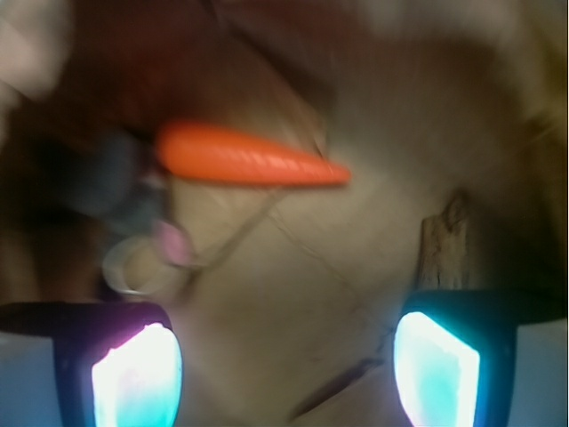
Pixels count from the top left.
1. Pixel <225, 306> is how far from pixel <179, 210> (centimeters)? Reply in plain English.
6.3 centimeters or so.
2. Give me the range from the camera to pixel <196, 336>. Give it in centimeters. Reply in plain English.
17.9 centimeters or so.
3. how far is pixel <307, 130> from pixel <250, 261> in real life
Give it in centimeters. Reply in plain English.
Approximately 8.1 centimeters.
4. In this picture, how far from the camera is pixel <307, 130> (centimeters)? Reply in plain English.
It's roughly 16.3 centimeters from the lens.
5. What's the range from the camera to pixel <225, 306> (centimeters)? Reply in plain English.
Close to 17.5 centimeters.
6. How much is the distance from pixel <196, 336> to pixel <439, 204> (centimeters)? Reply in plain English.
approx 16.2 centimeters
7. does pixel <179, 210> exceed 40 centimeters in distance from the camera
No.
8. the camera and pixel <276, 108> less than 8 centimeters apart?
No.
